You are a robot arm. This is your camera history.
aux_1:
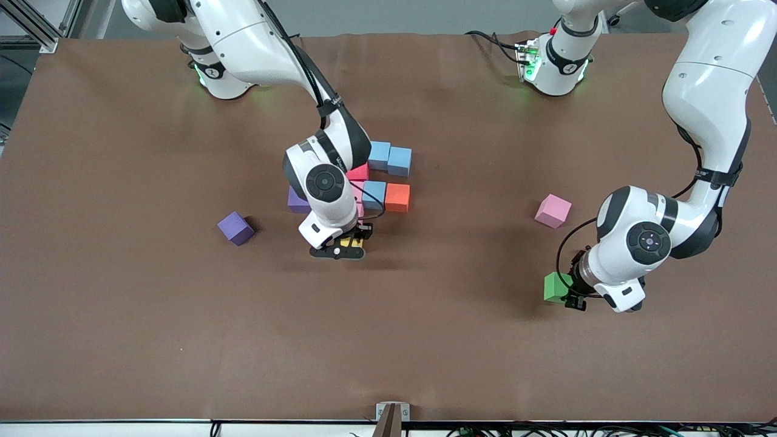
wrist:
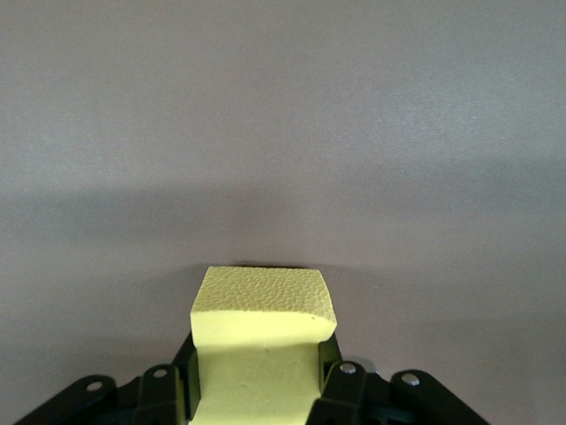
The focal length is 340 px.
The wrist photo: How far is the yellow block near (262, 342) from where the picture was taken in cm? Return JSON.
{"value_cm": 13.7}
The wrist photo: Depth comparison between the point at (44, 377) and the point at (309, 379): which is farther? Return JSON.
{"value": "point at (44, 377)"}
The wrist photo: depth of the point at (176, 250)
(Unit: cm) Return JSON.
{"value_cm": 20.2}
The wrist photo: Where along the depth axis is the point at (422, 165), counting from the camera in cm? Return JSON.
{"value_cm": 19.7}
